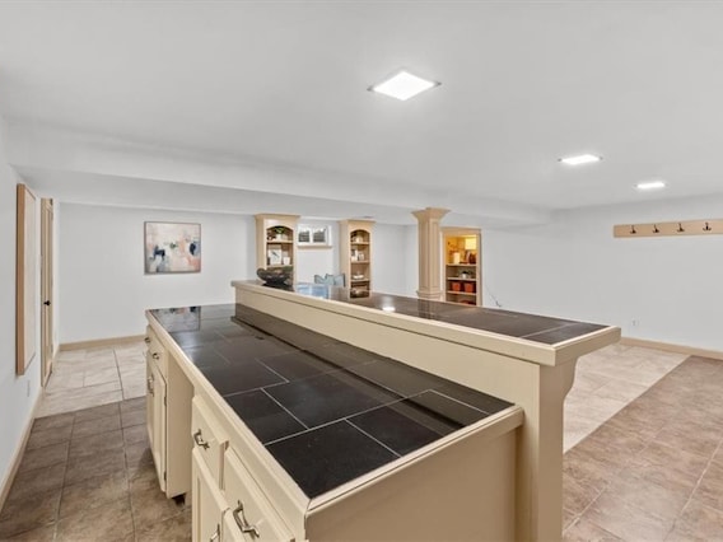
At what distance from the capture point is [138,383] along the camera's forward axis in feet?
12.8

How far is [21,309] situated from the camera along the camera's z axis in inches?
95.9

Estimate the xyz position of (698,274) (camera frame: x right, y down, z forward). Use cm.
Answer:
(463, 4, 521)

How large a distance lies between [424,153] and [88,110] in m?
2.32

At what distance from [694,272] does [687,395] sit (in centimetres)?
238

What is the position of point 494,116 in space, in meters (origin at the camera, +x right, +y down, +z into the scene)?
(0.82, -0.95, 2.31)

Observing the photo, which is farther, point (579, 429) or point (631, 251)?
point (631, 251)

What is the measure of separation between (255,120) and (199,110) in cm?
33

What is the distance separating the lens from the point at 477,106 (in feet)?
7.09

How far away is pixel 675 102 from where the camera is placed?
2.11 meters

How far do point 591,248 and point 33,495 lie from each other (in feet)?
23.6

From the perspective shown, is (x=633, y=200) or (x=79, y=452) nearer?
(x=79, y=452)

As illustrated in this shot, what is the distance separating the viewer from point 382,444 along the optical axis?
846 millimetres

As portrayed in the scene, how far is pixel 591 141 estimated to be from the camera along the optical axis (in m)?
2.80

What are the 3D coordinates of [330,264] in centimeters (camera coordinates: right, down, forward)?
(-62, -14, 737)

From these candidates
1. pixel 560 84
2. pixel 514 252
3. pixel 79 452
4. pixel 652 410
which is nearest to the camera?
pixel 560 84

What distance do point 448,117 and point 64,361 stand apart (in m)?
5.25

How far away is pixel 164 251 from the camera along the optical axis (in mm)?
5718

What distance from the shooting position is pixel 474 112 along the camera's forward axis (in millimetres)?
2254

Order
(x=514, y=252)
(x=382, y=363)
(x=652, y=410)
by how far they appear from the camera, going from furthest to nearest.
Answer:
(x=514, y=252) → (x=652, y=410) → (x=382, y=363)

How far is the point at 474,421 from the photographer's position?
976 mm

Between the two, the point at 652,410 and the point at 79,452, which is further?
the point at 652,410

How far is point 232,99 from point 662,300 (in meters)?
6.31
